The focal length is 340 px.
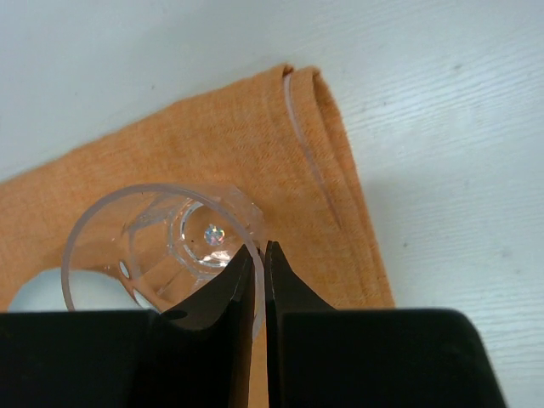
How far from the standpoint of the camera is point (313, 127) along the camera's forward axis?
208mm

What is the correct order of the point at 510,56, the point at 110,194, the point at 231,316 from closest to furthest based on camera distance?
the point at 231,316 → the point at 510,56 → the point at 110,194

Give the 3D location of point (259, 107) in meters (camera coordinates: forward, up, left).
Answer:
(0.220, 0.065, 0.009)

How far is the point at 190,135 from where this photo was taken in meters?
0.241

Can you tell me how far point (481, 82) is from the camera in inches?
8.06

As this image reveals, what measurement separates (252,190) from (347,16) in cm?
13.2

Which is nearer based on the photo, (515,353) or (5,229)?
(515,353)

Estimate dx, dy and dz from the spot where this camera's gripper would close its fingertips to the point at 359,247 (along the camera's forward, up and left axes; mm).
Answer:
(67, -7, -61)

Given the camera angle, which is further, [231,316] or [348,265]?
[348,265]

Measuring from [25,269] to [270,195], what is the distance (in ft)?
0.813

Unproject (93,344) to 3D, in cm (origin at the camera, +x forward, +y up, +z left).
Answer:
(3.2, -1.3, 1.7)

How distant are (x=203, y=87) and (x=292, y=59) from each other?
0.069 m

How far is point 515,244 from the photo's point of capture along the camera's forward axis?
0.209 m

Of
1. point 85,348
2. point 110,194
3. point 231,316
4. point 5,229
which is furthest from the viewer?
point 5,229

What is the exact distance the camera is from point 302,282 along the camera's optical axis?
9.7 centimetres

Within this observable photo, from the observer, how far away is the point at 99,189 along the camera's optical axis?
0.274 metres

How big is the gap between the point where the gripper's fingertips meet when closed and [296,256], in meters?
0.093

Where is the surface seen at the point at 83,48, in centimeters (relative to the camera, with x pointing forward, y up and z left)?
(27.4, 13.0, 15.7)

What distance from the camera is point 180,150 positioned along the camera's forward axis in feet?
0.811

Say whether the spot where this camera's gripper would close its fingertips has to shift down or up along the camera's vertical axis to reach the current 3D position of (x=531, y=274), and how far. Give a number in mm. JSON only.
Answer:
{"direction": "down", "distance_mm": 24}

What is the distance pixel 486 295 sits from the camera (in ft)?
0.709

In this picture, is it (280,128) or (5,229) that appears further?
(5,229)

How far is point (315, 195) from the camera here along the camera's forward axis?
222mm

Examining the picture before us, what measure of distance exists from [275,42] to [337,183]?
0.109 meters

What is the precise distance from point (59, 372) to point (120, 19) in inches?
11.86

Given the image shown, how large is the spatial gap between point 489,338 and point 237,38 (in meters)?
0.268

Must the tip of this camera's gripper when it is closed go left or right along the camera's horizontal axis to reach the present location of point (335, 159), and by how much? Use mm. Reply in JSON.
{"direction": "right", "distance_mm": 44}
